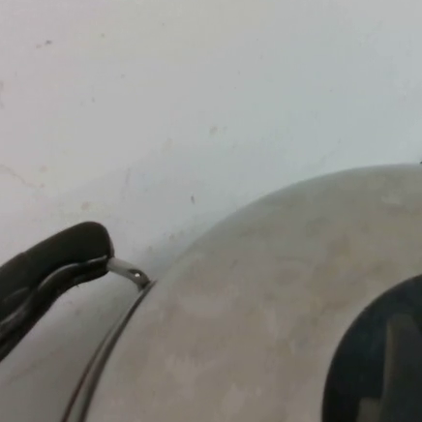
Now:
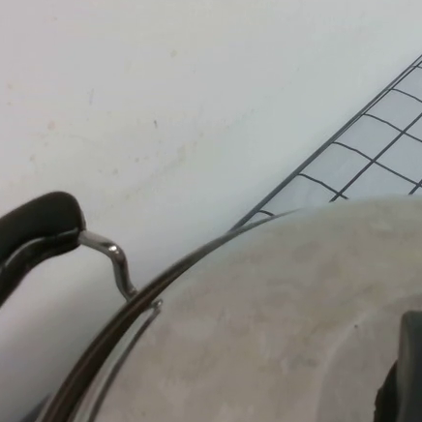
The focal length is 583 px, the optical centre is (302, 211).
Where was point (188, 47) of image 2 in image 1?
[228, 122]
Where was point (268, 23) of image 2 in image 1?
[311, 95]
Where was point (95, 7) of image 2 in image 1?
[135, 86]
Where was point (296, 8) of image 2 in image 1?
[339, 79]
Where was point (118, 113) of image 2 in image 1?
[155, 190]
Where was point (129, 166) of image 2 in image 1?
[163, 243]
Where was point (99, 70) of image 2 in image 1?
[137, 147]
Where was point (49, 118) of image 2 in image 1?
[84, 198]
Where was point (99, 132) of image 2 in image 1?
[134, 209]
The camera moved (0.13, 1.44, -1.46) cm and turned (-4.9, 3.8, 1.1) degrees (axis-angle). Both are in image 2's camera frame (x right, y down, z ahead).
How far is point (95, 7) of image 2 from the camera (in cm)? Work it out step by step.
Match in image 1: (135, 86)
Lens distortion: small
With the camera's turn undone = (135, 86) rotated by (4.9, -3.8, -1.1) degrees = (85, 33)
Parallax in y = 33 - 7 = 26 px
Pixels from centre = 33 - 211 = -178 px
Depth = (focal length × move down - pixels from centre × move ahead) / parallax = (583 × 1.44 - (-178) × (-1.46)) / 26 = (839.52 - 259.88) / 26 = 579.64 / 26 = 22.3 cm
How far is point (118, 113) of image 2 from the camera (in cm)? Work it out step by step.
Match in image 1: (155, 190)
Lens distortion: small
With the camera's turn undone = (155, 190) rotated by (4.9, -3.8, -1.1) degrees = (111, 142)
Parallax in y = 142 - 113 = 29 px
Pixels from centre = 142 - 211 = -69 px
Depth = (focal length × move down - pixels from centre × move ahead) / parallax = (583 × 1.44 - (-69) × (-1.46)) / 29 = (839.52 - 100.74) / 29 = 738.78 / 29 = 25.5 cm
